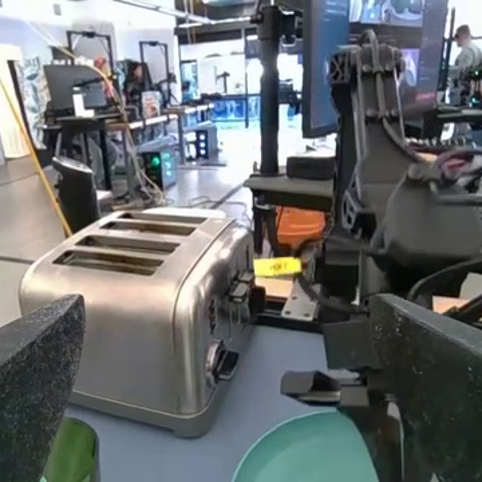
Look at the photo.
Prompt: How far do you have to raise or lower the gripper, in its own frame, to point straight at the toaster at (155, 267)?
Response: Down: 14 cm.

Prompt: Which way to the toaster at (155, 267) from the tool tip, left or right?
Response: Left.

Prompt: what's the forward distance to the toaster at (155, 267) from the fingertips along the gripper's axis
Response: 37 cm.

